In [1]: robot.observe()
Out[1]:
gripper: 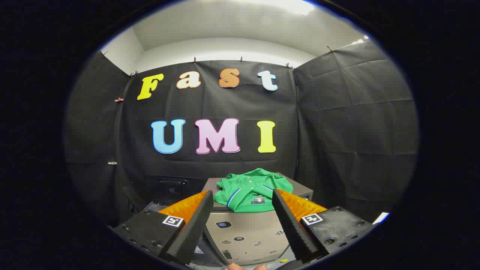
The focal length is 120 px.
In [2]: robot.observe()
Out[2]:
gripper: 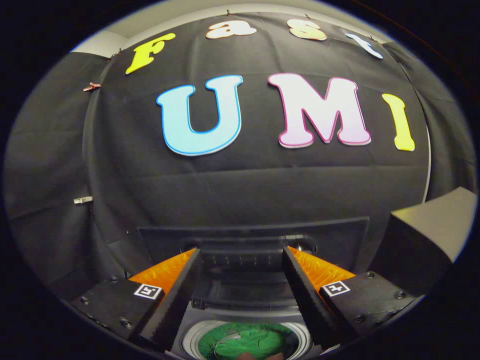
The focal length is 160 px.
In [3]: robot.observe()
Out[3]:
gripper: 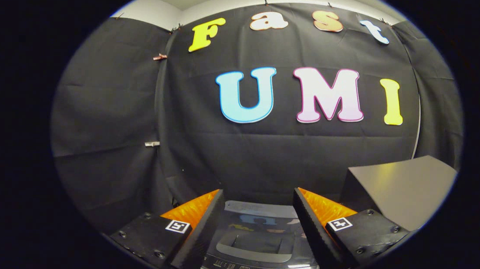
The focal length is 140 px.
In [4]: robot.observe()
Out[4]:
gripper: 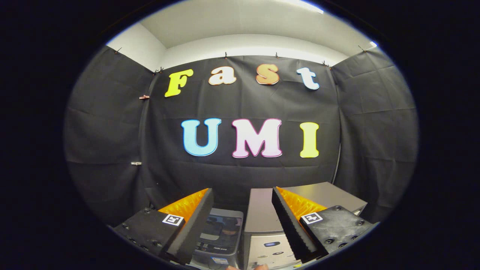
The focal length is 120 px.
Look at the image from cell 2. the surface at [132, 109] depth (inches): 20.8
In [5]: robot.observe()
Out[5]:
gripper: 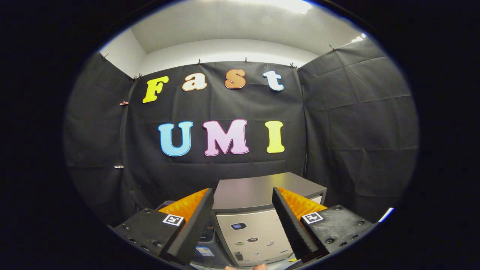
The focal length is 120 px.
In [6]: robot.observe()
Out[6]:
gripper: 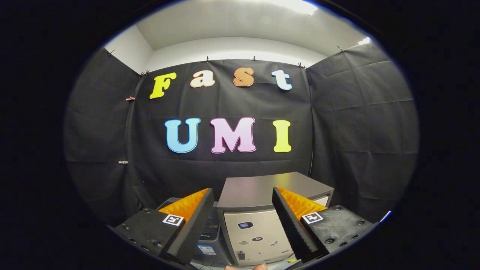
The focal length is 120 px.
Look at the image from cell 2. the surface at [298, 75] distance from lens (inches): 17.1
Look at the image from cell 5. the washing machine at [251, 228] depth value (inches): 10.8
